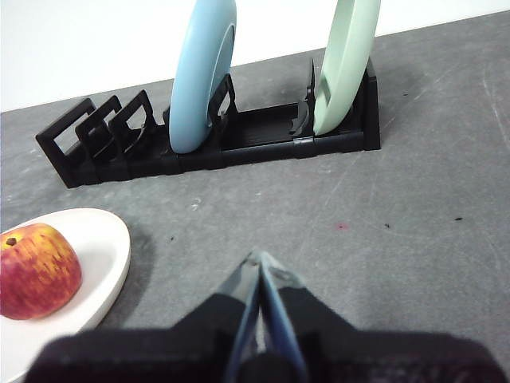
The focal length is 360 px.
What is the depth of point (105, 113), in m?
0.497
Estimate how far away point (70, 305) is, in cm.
29.8
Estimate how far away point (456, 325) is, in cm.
21.3
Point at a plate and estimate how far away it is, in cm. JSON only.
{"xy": [107, 254], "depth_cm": 33.7}
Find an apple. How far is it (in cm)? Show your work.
Location: (36, 271)
Opposite edges: (41, 223), (41, 317)
Span in the image = 317 - 223 = 94 px
Physical span ≈ 7.3 cm
Depth = focal length * physical span / span in the image = 360 * 7.3 / 94 = 28.0 cm
